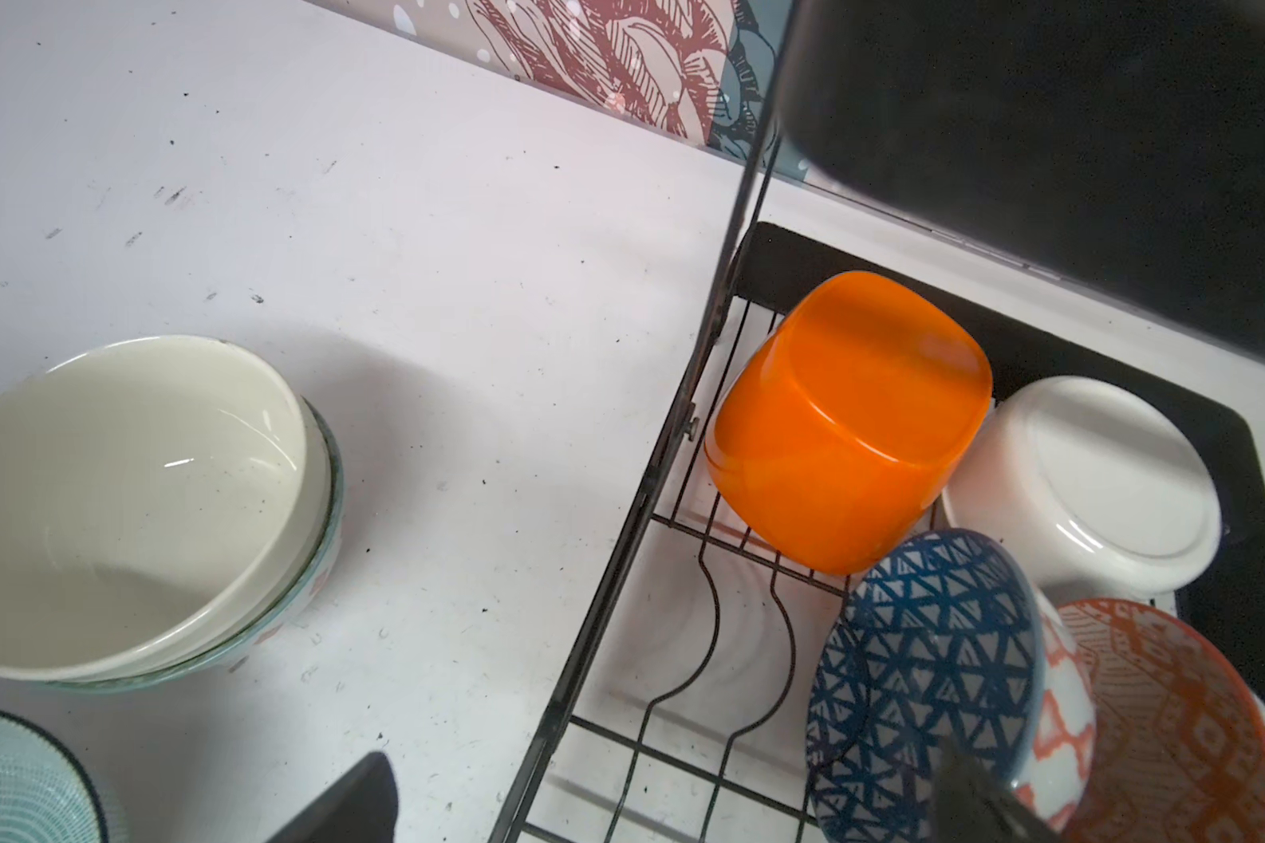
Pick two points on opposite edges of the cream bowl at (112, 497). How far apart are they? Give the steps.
Real span ≈ 11.6 cm
Opposite edges: (124, 341), (124, 690)
Span in the image = 690 − 341 = 349 px
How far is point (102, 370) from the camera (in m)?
0.20
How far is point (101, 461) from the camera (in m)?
0.21
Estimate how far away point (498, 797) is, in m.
0.22
